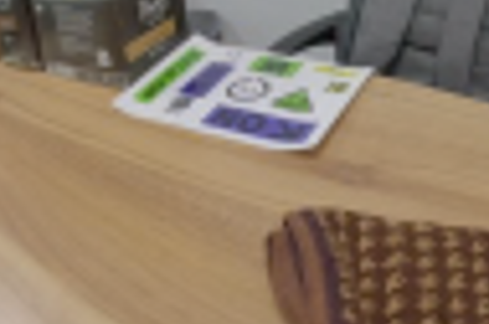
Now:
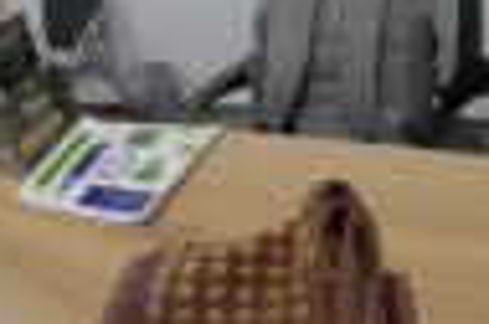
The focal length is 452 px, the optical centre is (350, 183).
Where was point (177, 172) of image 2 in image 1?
[337, 105]
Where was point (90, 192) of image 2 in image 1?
[218, 113]
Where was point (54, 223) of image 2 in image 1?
[171, 141]
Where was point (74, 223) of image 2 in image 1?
[202, 144]
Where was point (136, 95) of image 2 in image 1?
hidden
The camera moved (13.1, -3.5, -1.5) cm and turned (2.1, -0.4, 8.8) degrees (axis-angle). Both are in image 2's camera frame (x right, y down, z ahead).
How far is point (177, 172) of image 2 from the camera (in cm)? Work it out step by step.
Match in image 1: (337, 105)
Lens distortion: too large to triangulate
Depth by eye ≈ 37.4 cm
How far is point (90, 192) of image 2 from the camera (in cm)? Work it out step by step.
Match in image 1: (218, 113)
Lens distortion: too large to triangulate
Depth by eye ≈ 36.6 cm
